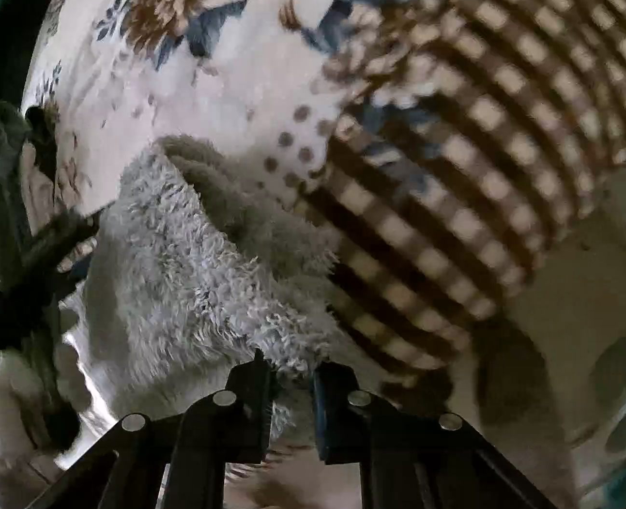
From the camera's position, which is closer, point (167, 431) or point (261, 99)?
point (167, 431)

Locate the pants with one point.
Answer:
[197,273]

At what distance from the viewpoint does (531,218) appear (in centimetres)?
19.8

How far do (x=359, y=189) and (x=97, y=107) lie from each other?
0.421 metres

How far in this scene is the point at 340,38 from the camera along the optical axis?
204 mm

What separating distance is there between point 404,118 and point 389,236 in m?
0.097

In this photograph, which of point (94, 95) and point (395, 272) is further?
point (94, 95)

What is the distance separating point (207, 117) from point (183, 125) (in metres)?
0.037

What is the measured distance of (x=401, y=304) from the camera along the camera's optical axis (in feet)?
0.826

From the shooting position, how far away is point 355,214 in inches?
9.56

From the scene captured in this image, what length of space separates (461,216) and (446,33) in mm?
157

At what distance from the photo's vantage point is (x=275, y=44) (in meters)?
0.225

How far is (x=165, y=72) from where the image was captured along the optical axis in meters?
0.268

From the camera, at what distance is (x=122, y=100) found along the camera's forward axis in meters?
0.307

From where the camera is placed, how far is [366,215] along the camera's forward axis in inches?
9.45

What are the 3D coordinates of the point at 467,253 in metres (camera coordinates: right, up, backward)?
(0.129, 0.002, -0.222)

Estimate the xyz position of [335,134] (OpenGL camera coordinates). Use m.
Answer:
(0.020, 0.099, -0.230)

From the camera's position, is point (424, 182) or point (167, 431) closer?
point (167, 431)
